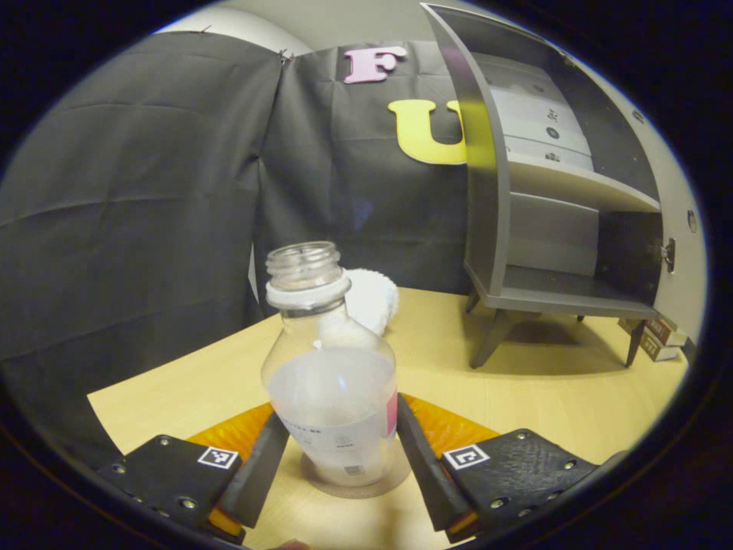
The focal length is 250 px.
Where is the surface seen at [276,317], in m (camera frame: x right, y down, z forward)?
(-0.202, 0.109, 0.512)

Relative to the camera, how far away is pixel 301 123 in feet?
2.470

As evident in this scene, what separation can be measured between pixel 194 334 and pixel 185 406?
1.892 feet

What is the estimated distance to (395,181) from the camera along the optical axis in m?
0.712

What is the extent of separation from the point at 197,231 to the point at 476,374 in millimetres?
848

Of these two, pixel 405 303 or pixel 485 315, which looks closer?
pixel 485 315

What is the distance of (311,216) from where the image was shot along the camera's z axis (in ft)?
2.730

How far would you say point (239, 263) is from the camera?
80.2cm

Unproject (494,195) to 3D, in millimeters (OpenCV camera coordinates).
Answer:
(167, -115, 268)

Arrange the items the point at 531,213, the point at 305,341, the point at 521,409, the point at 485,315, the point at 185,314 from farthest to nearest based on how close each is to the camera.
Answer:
the point at 185,314 → the point at 485,315 → the point at 531,213 → the point at 521,409 → the point at 305,341

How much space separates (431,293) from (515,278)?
1.171ft

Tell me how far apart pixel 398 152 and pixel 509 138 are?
364 mm

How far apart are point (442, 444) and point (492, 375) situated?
0.965 feet

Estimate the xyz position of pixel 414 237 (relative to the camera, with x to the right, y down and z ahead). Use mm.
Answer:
(150, -133, 741)

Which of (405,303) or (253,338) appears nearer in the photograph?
(253,338)

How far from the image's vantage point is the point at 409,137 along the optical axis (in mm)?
664

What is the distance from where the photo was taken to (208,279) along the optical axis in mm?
694

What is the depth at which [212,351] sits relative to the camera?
0.332 metres

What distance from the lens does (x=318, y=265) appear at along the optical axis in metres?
0.089

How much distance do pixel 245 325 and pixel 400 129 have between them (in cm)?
98.9

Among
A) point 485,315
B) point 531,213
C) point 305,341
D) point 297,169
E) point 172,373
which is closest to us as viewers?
point 305,341

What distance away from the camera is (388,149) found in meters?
0.696

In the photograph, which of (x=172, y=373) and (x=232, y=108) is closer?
(x=172, y=373)
